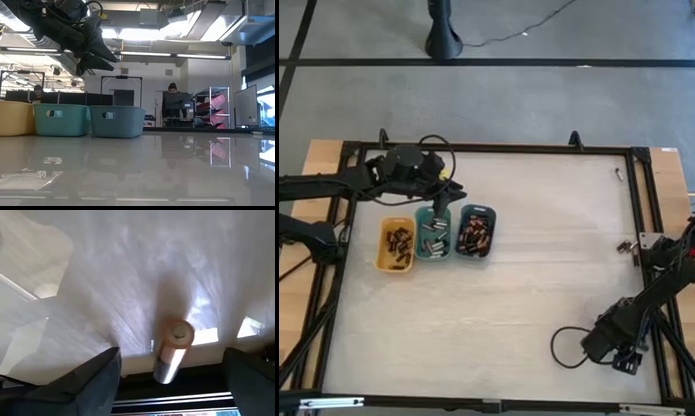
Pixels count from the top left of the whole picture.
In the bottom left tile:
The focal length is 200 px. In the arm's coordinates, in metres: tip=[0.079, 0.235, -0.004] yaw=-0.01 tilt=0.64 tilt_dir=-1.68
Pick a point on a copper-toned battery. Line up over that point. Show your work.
Copper-toned battery: at (167, 362)
Going straight down, the gripper lands at: (174, 353)
Offset right in the picture ≈ -0.004 m
Offset up in the picture ≈ 0.008 m, after correcting for the viewing angle (in raw pixels, the point is below the landing spot)
Picture right, in the arm's axes = (cos(yaw), sin(yaw)) = (cos(-0.01), sin(-0.01)) = (1.000, -0.010)
Picture up, in the arm's axes = (-sin(yaw), cos(yaw)) = (0.010, 1.000)
Move = offset right × picture right + offset up × picture up = -0.004 × (1.000, -0.010) + 0.008 × (0.010, 1.000) = (-0.004, 0.008) m
New position = tip + move = (0.079, 0.235) + (-0.004, 0.008) = (0.075, 0.243) m
Distance to move = √((-0.004)² + 0.008²) = 0.009 m
Lined up to begin with (within 0.02 m)? 0.009 < 0.02, so yes
